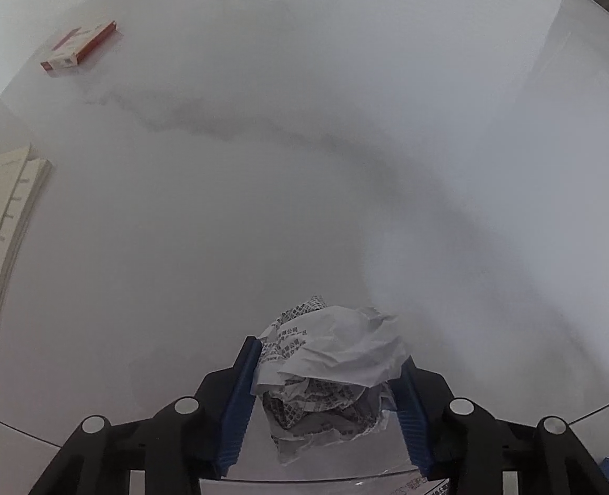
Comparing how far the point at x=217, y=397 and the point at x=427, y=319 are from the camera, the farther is the point at x=427, y=319.
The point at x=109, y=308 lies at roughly 0.159 meters from the camera.
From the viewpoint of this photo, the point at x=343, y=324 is 0.101 meters away.
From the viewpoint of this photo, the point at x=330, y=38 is 0.225 meters away.
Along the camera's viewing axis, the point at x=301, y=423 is 0.091 meters out.
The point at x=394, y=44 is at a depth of 0.215 meters.
